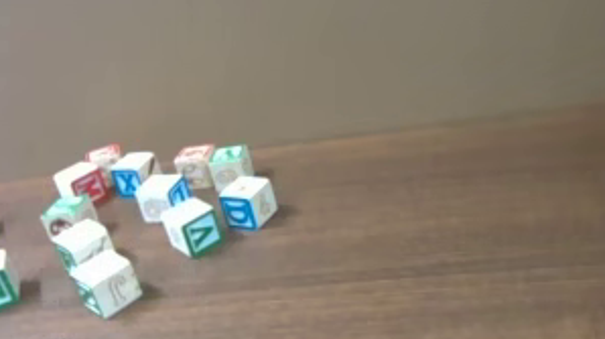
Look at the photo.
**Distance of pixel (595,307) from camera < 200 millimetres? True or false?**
false

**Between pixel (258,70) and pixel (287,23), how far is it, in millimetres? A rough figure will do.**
55

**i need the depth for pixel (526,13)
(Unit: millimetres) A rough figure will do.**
564

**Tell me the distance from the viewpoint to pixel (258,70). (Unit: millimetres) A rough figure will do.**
635

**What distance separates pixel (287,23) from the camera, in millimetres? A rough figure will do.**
608

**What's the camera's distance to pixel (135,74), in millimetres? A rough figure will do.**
660

